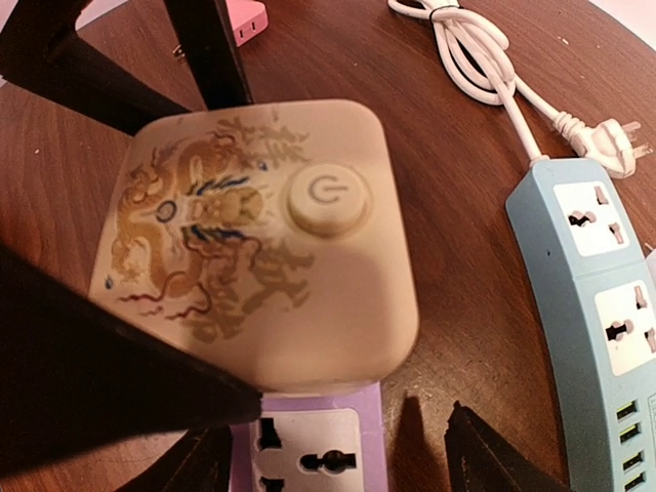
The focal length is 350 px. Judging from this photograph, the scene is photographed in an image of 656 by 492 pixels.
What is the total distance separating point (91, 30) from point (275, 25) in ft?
0.789

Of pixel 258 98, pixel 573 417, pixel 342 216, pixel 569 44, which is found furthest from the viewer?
pixel 569 44

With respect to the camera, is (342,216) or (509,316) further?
(509,316)

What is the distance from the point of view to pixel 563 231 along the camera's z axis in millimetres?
119

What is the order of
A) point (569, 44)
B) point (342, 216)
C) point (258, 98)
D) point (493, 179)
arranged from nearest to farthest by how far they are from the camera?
point (342, 216)
point (493, 179)
point (258, 98)
point (569, 44)

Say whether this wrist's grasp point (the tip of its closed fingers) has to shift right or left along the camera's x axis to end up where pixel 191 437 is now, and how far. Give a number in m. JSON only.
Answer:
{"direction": "left", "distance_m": 0.037}

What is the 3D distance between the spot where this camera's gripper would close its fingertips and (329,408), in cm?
0.7

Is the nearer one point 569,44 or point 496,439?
point 496,439

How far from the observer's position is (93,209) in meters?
0.168

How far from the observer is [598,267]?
0.112 metres

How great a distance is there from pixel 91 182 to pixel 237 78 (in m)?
0.169

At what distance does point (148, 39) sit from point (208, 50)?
0.271 m

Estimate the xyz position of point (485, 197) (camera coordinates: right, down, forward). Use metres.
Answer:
(0.076, -0.023, 0.161)

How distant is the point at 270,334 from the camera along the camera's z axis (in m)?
0.047

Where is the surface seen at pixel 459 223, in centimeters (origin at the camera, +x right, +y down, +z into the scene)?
(5.9, -0.9, 15.5)

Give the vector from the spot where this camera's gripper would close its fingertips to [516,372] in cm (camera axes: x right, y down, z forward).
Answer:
(7.6, 0.0, 3.4)

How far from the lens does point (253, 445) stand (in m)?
0.092

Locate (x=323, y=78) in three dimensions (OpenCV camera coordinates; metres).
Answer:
(-0.006, -0.103, 0.200)

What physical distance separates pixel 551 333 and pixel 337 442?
100 mm

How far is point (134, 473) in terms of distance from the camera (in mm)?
112

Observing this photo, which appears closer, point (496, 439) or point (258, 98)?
point (496, 439)

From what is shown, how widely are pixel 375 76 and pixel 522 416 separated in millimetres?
202

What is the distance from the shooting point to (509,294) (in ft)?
0.460

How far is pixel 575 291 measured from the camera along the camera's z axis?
0.359 ft

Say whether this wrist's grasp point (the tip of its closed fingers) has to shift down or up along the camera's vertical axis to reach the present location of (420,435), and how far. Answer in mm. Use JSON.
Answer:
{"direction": "down", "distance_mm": 20}

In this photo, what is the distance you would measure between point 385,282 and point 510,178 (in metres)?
0.149

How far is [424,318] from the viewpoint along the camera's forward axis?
0.453 ft
